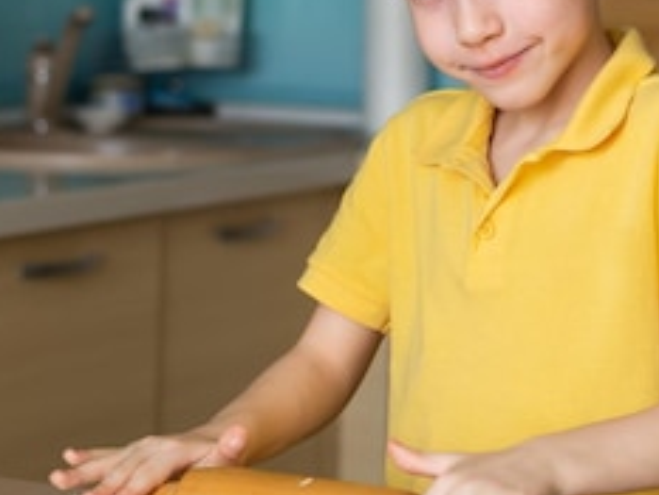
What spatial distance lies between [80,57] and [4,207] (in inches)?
47.1

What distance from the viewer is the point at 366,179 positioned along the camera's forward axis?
167 centimetres

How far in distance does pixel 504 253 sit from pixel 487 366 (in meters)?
0.07

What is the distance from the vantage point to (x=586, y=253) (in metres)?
1.51

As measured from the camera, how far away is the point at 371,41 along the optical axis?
137 inches

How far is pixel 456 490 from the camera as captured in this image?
1163 millimetres

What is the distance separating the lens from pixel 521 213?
1.54 m

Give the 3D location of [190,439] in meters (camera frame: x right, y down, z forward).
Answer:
(-0.08, 0.11, 1.40)

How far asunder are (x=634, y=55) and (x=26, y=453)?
4.14ft

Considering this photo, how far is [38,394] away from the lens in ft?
8.69

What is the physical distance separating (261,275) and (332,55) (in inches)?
30.6

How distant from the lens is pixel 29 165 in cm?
298

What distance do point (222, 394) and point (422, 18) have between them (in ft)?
5.17

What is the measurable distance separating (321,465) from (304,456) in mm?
50

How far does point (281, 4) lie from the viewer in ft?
12.4

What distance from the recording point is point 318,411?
1.59 m

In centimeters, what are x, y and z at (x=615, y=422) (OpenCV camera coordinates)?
(16, 10, 131)

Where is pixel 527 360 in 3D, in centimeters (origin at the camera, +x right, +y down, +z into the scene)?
(13, 7, 152)
